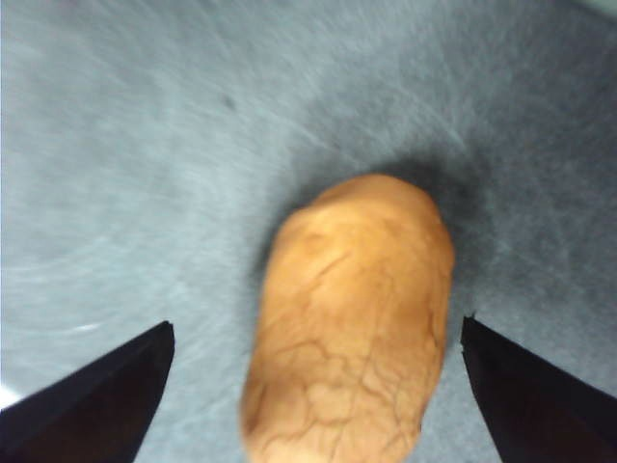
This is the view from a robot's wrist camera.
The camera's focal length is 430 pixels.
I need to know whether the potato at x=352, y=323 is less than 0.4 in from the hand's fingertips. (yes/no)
No.
